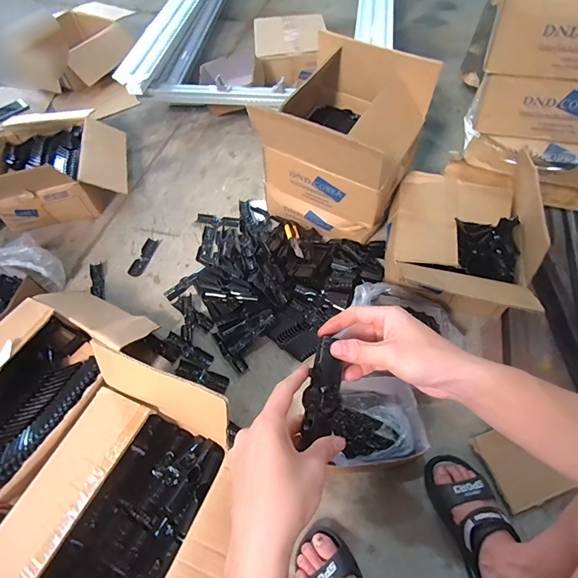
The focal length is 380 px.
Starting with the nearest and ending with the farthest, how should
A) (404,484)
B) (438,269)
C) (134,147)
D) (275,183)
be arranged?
(404,484)
(438,269)
(275,183)
(134,147)

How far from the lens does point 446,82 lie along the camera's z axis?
1.452m

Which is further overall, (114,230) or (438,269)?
(114,230)

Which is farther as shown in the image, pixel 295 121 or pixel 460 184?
pixel 460 184

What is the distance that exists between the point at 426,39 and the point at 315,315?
1408 millimetres

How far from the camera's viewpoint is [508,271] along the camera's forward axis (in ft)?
2.766

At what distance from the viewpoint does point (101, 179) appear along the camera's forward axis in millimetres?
1100

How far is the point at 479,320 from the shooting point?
89.9cm

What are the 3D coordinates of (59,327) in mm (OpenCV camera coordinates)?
(-541, 91, 898)

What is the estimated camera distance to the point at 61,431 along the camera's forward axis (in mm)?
693

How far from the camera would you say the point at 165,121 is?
1.389 meters

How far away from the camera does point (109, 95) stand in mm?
1510

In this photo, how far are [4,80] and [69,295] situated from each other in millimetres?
1773

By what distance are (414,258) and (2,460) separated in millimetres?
935

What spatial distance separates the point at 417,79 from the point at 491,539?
0.898 metres

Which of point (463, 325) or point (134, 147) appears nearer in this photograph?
point (463, 325)

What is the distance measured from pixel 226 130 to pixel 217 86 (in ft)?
0.482

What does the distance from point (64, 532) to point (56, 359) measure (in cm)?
38.0

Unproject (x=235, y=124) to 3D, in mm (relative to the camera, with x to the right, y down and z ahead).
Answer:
(-188, -579, 1339)

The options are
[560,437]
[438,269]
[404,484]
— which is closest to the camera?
[560,437]

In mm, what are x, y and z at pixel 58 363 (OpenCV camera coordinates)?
(-505, 163, 835)

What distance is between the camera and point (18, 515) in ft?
1.983

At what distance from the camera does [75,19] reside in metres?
1.660
